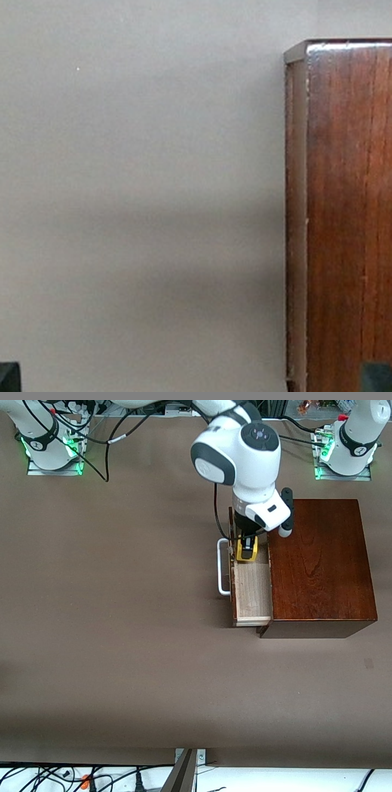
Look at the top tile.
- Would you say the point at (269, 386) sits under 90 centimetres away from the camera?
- Yep
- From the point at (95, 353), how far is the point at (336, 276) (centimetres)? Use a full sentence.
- The point at (336, 276) lies at a distance from the point at (95, 353) of about 33.5 centimetres.
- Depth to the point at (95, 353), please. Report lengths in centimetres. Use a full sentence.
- Measured from the camera, the point at (95, 353) is 61.9 centimetres away.
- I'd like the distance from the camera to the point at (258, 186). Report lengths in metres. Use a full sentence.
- Along the camera's viewing axis, the point at (258, 186) is 0.571 metres out.
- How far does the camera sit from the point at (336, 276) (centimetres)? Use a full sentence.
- In camera coordinates, the point at (336, 276) has a depth of 37.0 centimetres.
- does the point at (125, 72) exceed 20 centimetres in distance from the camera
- Yep
